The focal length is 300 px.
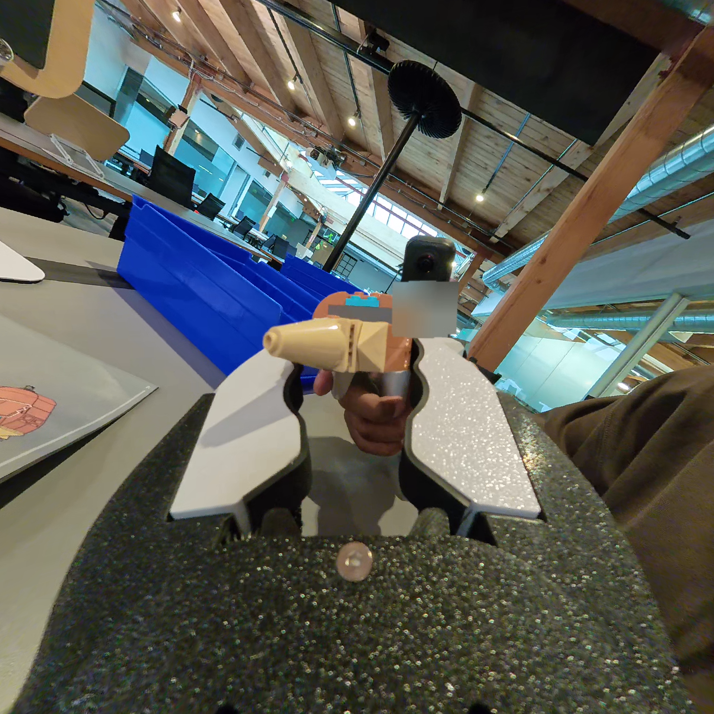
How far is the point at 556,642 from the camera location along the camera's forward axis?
4.1cm

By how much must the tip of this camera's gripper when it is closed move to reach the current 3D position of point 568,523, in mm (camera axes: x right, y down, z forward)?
(42, 42, -86)

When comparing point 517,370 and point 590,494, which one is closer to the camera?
point 590,494

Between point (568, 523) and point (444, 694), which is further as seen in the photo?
point (568, 523)

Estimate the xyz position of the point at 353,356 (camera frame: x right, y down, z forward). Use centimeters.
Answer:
(-0.1, 0.0, 9.4)

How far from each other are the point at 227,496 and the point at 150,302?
1.303 feet

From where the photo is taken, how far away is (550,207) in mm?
3999

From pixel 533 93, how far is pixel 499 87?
189 millimetres

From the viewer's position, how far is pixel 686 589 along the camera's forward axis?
0.198m

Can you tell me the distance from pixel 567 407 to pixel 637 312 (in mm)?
3966

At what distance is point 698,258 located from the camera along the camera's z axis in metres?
2.457

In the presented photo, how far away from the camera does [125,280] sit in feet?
1.292

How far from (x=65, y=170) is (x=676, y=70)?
9.240 feet

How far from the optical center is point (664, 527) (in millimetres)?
226

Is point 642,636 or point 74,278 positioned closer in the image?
point 642,636

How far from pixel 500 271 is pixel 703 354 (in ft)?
8.761

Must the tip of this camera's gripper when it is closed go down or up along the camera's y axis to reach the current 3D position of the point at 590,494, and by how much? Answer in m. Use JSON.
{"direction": "down", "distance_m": 0.039}

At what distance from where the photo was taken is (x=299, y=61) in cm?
399.9

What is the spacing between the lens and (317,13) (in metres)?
3.473

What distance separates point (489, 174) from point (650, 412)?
5035 mm

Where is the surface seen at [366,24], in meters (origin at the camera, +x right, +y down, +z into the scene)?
(0.093, -3.261, 2.940)

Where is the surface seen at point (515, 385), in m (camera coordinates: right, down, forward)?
(2.359, 0.418, 4.456)

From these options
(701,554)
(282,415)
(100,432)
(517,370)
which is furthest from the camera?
(517,370)

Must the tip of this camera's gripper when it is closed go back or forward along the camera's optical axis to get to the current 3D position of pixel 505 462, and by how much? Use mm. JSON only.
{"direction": "back", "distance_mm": 74}

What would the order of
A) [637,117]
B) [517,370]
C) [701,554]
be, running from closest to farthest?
[701,554]
[637,117]
[517,370]

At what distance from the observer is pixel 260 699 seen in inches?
1.46

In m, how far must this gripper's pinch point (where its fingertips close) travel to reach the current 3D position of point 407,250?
0.160
